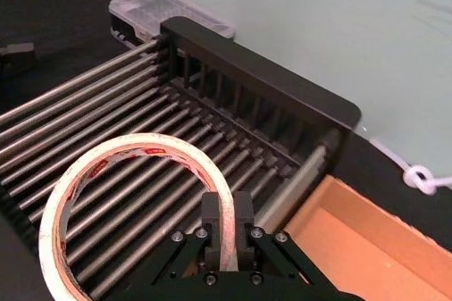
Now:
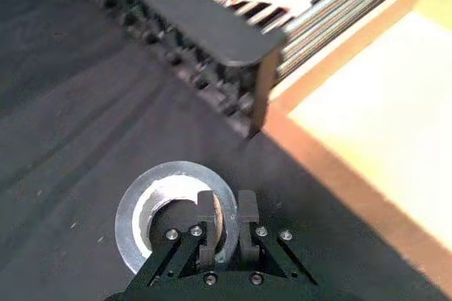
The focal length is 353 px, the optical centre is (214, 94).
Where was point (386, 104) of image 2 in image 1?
out of view
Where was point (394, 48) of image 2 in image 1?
hidden
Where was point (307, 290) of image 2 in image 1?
on the gripper
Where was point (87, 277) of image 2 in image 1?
out of view
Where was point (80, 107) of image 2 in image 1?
out of view
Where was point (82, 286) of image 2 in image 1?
out of view
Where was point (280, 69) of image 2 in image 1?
out of view
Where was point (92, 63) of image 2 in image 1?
out of view
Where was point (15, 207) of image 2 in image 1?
out of view
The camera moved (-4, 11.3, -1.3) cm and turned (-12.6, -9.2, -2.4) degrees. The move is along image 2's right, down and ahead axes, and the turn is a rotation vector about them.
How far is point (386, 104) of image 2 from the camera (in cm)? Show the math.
Same point in image 1: out of view, so can't triangulate
Depth by eye ≈ 25.9 cm
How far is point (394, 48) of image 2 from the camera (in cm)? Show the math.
Same point in image 1: hidden, so can't triangulate
Depth by eye ≈ 29.2 cm
